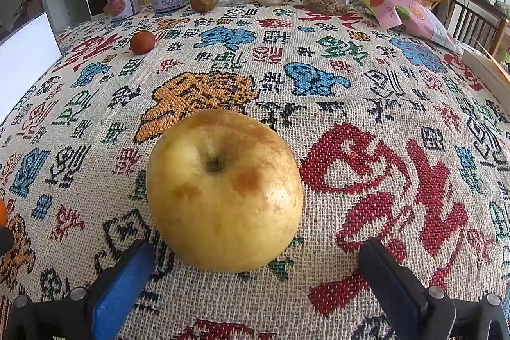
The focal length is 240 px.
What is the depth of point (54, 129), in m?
0.17
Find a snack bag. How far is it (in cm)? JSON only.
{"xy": [408, 12], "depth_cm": 26.4}
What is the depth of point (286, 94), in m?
0.18
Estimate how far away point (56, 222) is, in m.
0.12
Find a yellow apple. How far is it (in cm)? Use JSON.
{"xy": [224, 190], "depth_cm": 7.5}
